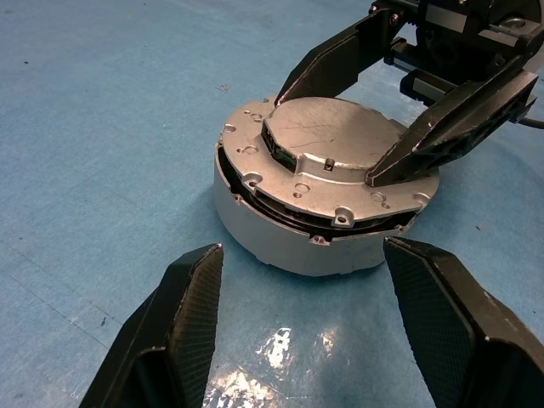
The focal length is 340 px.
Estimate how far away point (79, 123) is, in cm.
18.2
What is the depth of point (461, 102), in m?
0.117
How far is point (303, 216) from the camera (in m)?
0.116
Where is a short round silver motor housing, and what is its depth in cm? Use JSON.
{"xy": [295, 201], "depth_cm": 11.2}
